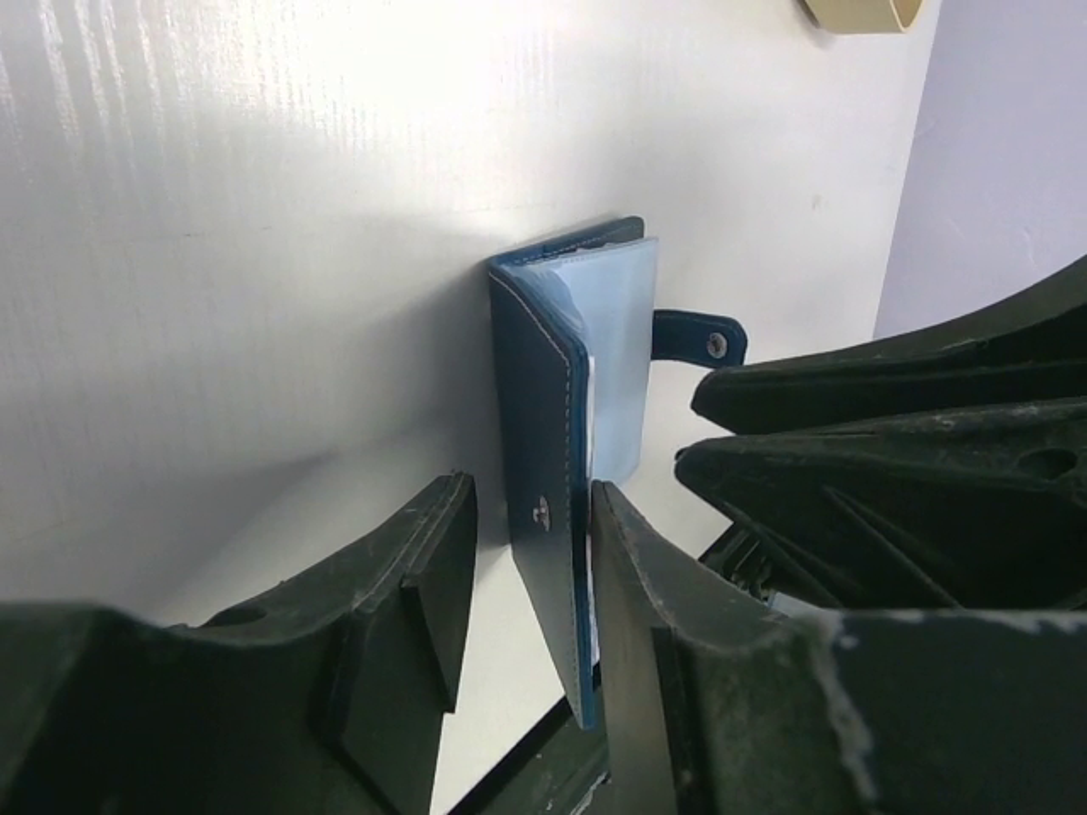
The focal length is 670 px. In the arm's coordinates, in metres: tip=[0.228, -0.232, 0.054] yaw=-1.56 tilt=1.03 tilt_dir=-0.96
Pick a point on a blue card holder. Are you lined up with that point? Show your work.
Blue card holder: at (580, 432)
Spot straight below the gripper: (386, 433)
Gap right in the picture ≈ 0.005 m
Gap up in the picture ≈ 0.014 m
Picture right, in the arm's axes = (cos(yaw), sin(yaw)) = (cos(-1.56), sin(-1.56)) = (0.011, -1.000)
Picture up, in the arm's axes = (-sin(yaw), cos(yaw)) = (1.000, 0.011)
Move = gap right · picture right + gap up · picture up = 0.005 · (0.011, -1.000) + 0.014 · (1.000, 0.011) = (0.014, -0.005) m
Target = tip + move = (0.228, -0.232) + (0.014, -0.005) = (0.242, -0.237) m
Length of the move = √(0.014² + (-0.005)²) = 0.015 m
Lined up (within 0.02 m)? 0.015 < 0.02, so yes
